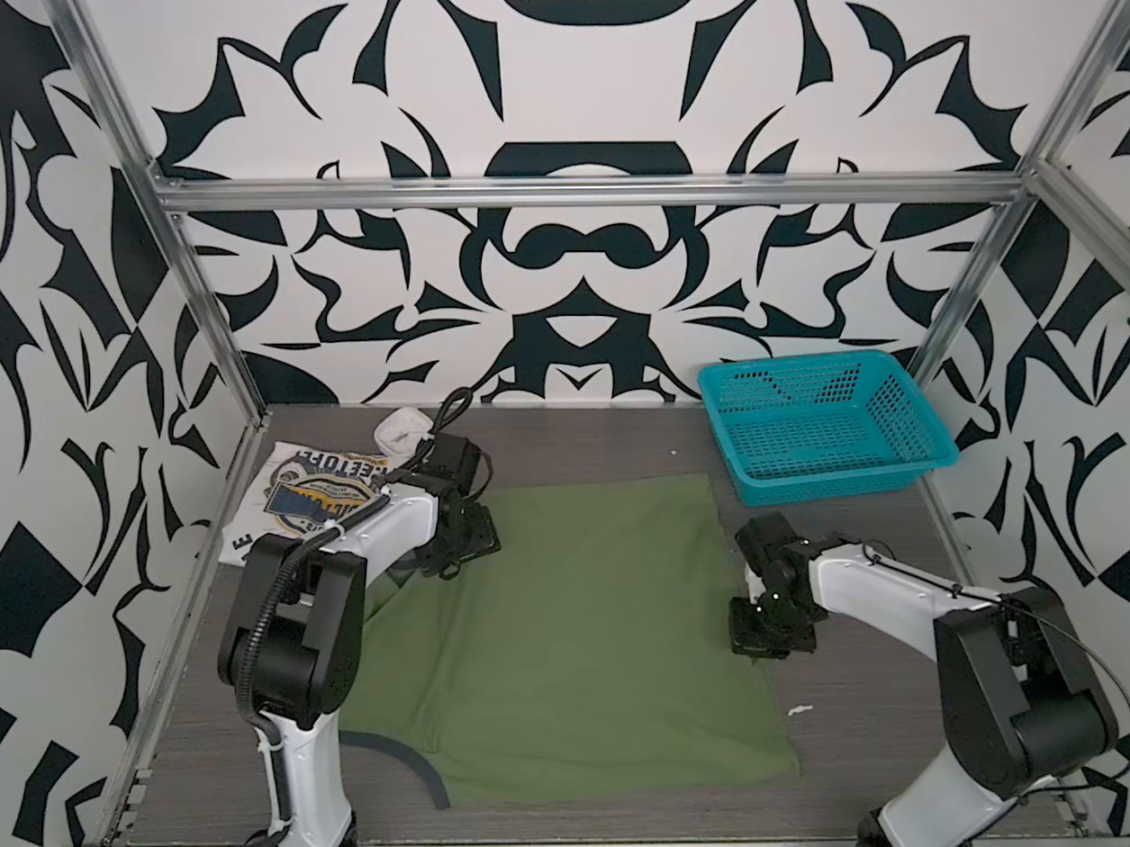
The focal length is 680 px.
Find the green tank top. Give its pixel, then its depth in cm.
(604, 644), 94.5 cm
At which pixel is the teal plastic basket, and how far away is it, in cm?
(844, 423), 121.7 cm
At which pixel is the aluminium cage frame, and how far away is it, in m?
(180, 197), 0.953 m
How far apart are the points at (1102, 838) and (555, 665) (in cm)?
69.3
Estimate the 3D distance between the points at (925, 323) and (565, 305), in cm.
61.1
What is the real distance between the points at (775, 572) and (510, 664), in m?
0.386
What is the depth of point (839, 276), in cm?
108.4
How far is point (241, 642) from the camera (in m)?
0.524
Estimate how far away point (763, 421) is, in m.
1.213
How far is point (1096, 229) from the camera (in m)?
0.808
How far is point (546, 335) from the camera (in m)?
1.166
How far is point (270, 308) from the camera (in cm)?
111.9
